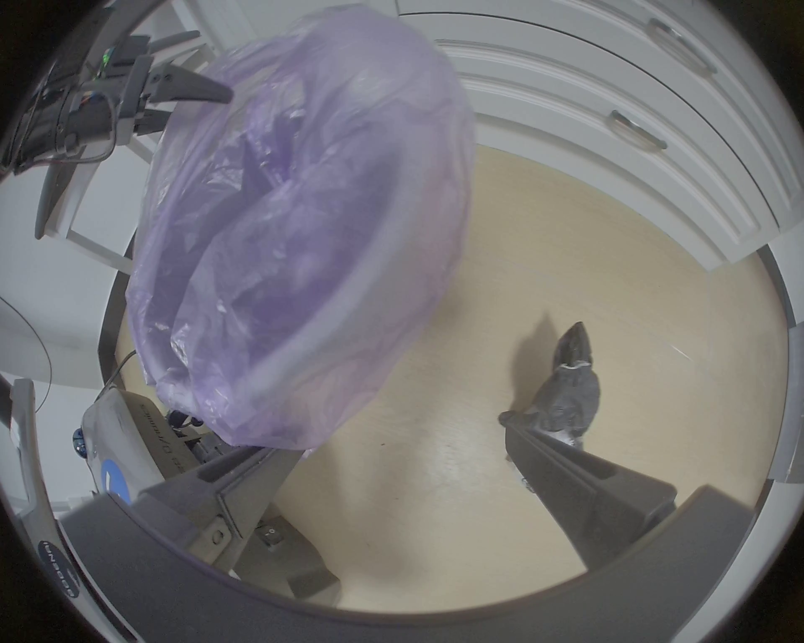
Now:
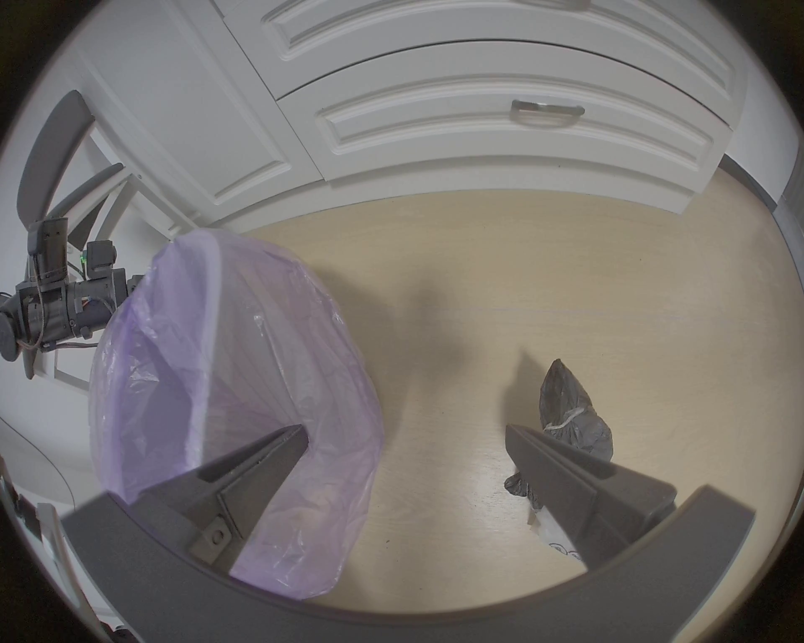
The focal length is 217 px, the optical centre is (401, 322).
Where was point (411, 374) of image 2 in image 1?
[447, 299]
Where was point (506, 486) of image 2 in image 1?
[500, 419]
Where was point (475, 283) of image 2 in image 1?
[524, 243]
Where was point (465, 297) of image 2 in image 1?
[512, 251]
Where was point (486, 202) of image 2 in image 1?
[553, 181]
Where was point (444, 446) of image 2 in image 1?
[459, 368]
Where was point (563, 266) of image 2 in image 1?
[599, 261]
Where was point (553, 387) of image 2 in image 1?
[568, 343]
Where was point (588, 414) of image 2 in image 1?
[591, 371]
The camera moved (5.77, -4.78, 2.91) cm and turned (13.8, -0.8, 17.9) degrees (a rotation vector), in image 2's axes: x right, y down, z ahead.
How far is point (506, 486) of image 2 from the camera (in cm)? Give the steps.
Match in image 1: (500, 419)
Lens distortion: too large to triangulate
Depth ≈ 19.8 cm
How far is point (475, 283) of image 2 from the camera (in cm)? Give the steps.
Match in image 1: (524, 243)
Lens distortion: too large to triangulate
Depth ≈ 30.5 cm
